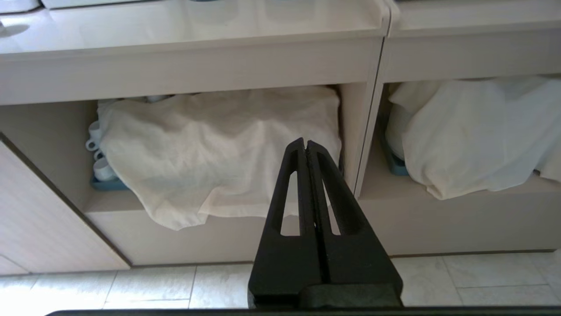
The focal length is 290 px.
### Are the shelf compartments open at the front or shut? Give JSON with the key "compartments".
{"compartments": "open"}

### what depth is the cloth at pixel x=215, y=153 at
Its depth is about 81.6 centimetres.

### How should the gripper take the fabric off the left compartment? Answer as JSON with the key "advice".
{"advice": "Pinch a loose hanging edge and pull it away slowly, so nothing underneath is dragged out or knocked over."}

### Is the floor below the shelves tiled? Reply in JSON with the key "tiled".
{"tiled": "yes"}

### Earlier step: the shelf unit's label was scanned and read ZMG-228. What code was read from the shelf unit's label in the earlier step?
The label's code was ZMG-228.

